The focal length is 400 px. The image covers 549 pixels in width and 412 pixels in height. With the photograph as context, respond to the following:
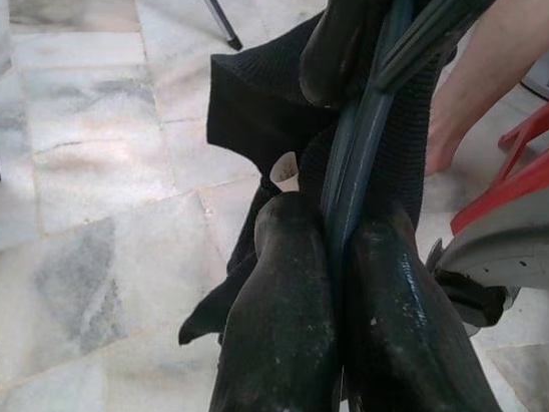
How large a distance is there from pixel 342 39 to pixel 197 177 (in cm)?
82.2

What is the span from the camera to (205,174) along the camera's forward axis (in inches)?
35.13

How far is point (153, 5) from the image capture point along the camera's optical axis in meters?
1.094

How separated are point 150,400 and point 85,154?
1.729ft

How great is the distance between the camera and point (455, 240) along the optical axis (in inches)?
17.31

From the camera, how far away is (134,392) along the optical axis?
27.40 inches

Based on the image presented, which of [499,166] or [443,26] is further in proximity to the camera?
[499,166]

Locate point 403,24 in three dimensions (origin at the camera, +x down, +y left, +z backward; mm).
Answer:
(-34, -24, -73)

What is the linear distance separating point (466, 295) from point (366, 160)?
1.352ft

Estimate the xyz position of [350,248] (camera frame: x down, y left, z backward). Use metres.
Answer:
(0.008, -0.014, -0.074)

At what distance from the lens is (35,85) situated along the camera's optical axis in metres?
0.960

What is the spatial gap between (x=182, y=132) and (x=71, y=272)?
0.375 meters

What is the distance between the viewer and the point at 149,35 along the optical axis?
104.7 centimetres

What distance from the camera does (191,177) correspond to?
0.882 meters

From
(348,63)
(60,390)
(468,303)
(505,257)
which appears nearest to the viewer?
(348,63)

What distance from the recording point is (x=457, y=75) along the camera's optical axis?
2.173 feet

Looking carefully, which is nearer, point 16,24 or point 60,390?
point 60,390

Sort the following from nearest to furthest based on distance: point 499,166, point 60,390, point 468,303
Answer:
point 468,303 → point 60,390 → point 499,166

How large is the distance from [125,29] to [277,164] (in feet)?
3.516

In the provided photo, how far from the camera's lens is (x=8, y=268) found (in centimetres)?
77.8

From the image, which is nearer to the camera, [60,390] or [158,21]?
[60,390]

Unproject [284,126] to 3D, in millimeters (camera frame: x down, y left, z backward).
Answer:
(-28, -4, -140)

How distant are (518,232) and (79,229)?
771mm
